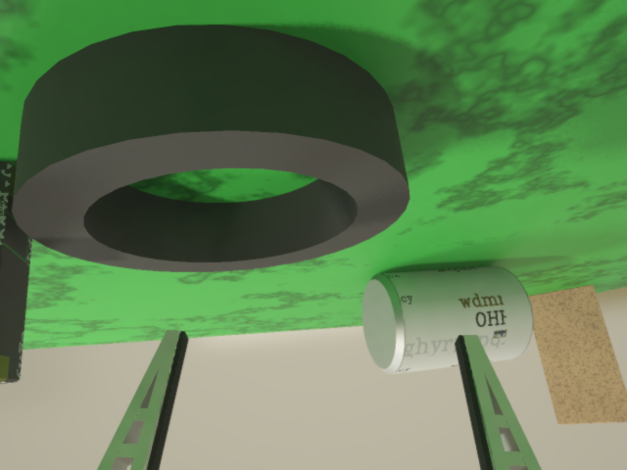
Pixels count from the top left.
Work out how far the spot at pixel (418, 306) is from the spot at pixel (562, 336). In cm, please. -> 37.2 centimeters
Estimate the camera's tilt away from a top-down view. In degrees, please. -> 72 degrees
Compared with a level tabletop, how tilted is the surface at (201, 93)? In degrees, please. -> 90 degrees
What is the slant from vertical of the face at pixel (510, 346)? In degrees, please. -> 49 degrees
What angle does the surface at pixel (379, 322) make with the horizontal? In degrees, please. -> 90 degrees
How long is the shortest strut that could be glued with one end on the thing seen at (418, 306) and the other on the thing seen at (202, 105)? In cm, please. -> 14.1 centimeters
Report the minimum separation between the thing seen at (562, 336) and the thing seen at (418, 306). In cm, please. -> 25.2 centimeters
